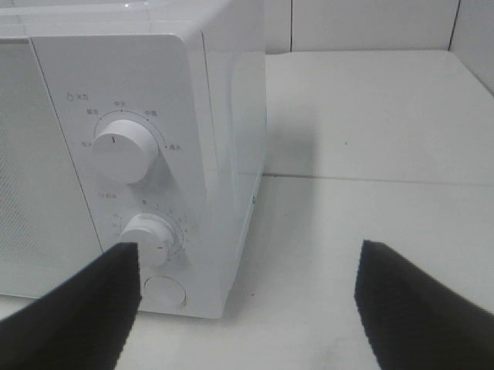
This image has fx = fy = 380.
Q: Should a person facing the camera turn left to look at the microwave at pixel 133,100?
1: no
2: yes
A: 1: no
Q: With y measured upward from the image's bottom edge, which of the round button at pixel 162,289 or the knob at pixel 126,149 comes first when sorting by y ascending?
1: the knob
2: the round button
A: 2: the round button
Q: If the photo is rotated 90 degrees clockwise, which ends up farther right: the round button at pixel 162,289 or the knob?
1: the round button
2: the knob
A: 2: the knob
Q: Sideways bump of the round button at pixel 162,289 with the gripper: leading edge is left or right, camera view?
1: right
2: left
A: 2: left
